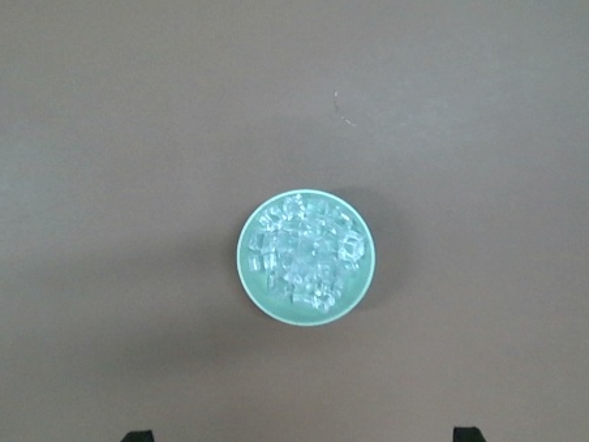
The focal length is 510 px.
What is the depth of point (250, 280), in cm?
50.1
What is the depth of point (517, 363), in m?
0.562
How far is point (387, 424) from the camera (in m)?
0.574
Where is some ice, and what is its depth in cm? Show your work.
Position in the image: (305, 253)
Opposite edges: (254, 230), (356, 268)
Size in pixels = √((356 − 254)² + (268 − 230)²) = 109 px
True size ≈ 10.7 cm
Distance = focal length × true size / size in pixels = 510 × 10.7 / 109 = 50.1 cm
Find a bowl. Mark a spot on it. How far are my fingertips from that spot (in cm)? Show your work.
Where the fingertips would meet: pixel (304, 437), depth ≈ 16.4 cm
Bowl: pixel (259, 292), depth ≈ 50.5 cm
Ahead = object depth − fingertip depth = 50.5 − 16.4 = 34.1 cm
Right of the fingertips ≈ -6.7 cm
Down from the fingertips ≈ -2.1 cm
Total distance = √(ahead² + right² + down²) = √(34.1² + (-6.7)² + (-2.1)²) = 34.8 cm
